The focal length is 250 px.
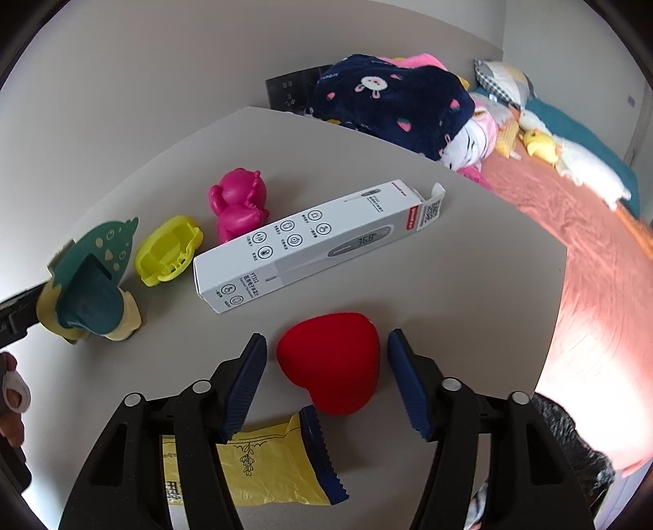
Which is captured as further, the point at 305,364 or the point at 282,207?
the point at 282,207

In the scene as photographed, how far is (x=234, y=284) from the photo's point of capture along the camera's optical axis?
125mm

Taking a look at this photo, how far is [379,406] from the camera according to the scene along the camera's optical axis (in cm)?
10.7

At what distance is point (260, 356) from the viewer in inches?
4.26

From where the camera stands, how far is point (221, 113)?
32.7cm

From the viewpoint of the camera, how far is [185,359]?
0.404ft

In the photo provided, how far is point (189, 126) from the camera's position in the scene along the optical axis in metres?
0.300

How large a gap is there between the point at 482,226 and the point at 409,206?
7.4 centimetres

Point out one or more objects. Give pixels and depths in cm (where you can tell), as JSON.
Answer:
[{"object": "red heart-shaped box", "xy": [331, 359], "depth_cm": 10.1}, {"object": "black bag", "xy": [571, 449]}, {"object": "pink cover", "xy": [592, 245]}, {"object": "navy blanket", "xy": [392, 98], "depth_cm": 30.2}, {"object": "yellow toy", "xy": [167, 249], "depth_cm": 13.6}, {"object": "white thermometer box", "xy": [314, 245], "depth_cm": 13.0}]

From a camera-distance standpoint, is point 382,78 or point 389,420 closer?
point 389,420

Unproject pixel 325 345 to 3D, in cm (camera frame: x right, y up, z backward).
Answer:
(-0.1, -3.1, -10.5)

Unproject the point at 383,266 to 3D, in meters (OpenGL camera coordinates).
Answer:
(0.034, 0.004, -0.150)

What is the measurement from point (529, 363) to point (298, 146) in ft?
0.909

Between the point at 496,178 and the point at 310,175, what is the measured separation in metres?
0.741

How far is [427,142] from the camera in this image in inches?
12.40

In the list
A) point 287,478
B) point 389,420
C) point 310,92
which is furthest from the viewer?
point 310,92

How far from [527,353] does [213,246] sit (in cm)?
22.4

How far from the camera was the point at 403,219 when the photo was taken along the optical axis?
5.79 inches
